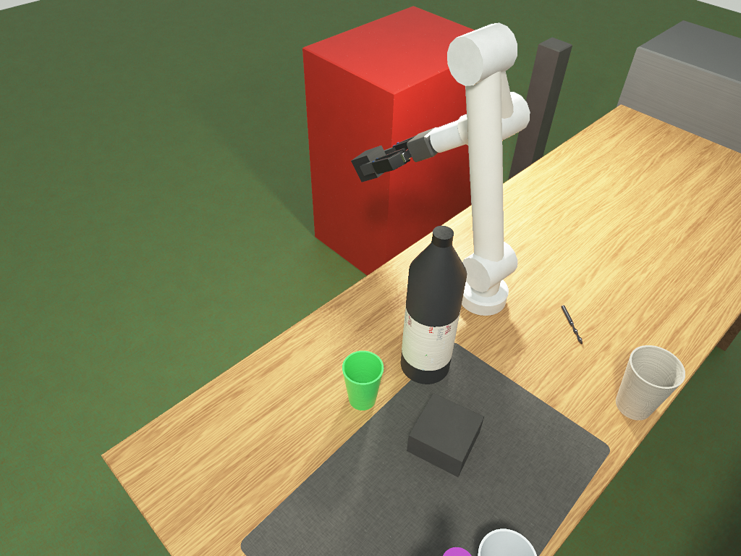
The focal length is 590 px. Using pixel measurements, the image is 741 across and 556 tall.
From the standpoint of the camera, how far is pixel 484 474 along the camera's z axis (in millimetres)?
906

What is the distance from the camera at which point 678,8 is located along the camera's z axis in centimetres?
425.6

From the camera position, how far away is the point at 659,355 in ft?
3.124

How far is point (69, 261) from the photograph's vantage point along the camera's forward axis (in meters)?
2.299

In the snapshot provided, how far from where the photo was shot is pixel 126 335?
80.51 inches

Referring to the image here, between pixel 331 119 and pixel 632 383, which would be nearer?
pixel 632 383

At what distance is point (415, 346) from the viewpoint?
959 millimetres

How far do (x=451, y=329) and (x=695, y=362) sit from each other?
0.485 meters

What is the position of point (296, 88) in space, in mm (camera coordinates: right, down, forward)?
(-419, -1070, 3312)

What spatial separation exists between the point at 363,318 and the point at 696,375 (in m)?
1.414

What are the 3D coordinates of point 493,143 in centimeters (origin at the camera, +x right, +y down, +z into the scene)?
(19.8, -21.5, 93.8)

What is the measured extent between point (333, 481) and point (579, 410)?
429mm

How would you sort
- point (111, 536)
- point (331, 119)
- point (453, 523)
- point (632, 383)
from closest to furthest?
point (453, 523), point (632, 383), point (111, 536), point (331, 119)

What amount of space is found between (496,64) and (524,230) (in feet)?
1.726

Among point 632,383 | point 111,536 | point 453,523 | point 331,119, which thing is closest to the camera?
point 453,523

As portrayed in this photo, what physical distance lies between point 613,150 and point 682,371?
0.814m

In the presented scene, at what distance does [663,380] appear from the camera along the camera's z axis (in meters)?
0.963

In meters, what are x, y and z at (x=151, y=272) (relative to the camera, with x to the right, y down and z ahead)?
(-0.846, -0.021, 2.264)

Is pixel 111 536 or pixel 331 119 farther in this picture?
pixel 331 119

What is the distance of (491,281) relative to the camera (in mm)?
1063

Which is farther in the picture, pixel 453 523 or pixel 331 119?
pixel 331 119

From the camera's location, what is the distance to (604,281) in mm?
1207

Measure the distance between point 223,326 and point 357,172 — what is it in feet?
3.436
